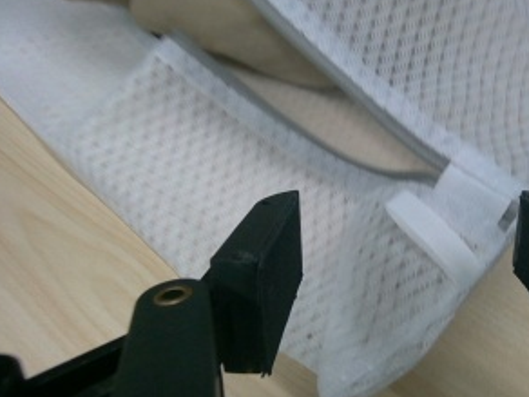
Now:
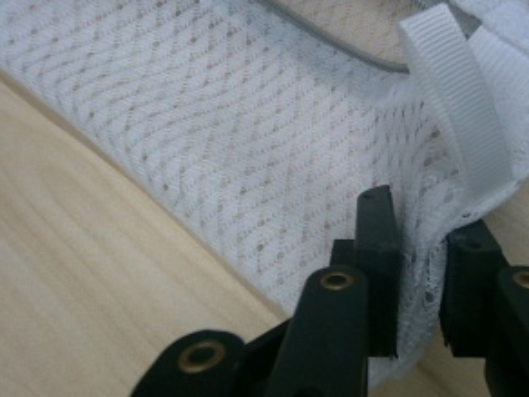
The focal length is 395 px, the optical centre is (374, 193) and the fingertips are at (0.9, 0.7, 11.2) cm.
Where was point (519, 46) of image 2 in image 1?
[475, 176]
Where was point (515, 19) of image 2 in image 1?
[471, 159]
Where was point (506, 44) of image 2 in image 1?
[467, 175]
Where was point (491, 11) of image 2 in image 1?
[456, 154]
